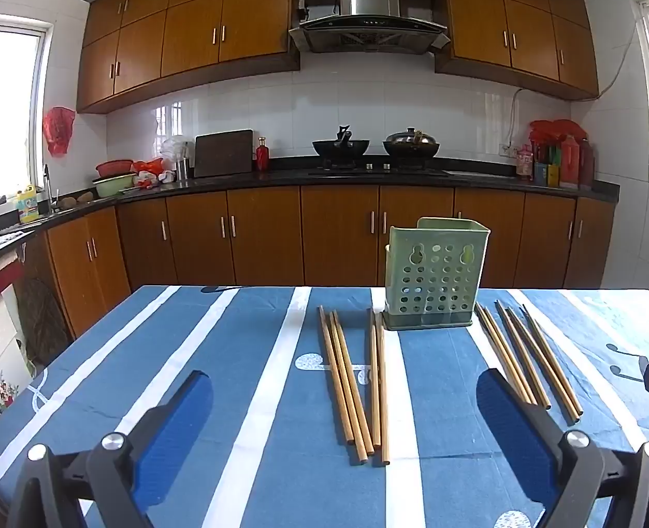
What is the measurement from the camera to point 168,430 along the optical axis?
75 mm

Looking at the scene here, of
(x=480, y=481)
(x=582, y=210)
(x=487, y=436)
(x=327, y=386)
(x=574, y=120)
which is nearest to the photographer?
(x=480, y=481)

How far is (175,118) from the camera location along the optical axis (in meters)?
1.955

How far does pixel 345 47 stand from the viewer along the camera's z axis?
165.3 cm

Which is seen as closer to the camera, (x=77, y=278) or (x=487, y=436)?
(x=487, y=436)

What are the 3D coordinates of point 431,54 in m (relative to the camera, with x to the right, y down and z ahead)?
(0.672, -1.404, 1.693)

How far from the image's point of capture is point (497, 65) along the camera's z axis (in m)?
1.368

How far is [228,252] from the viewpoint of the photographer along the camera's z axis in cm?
162.4

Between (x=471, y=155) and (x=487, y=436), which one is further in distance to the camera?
(x=471, y=155)

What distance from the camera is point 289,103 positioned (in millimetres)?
1884

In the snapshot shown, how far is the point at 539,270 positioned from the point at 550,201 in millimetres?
405

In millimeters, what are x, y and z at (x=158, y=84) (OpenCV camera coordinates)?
(-1091, -1175, 1628)

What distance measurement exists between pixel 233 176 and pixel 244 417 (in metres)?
1.722

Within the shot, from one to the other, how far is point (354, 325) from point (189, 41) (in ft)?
6.386

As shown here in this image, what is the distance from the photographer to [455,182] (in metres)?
1.425

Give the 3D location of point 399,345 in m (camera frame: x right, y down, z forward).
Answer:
(0.094, 0.102, 0.384)

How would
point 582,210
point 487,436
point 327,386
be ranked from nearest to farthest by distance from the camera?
point 487,436
point 327,386
point 582,210

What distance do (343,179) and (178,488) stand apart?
4.643ft

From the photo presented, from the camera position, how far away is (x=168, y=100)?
191.2 cm

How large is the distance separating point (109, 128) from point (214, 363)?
2.627 metres

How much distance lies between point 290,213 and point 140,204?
888 millimetres

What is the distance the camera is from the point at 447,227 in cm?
42.3

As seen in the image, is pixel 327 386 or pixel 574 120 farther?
pixel 574 120
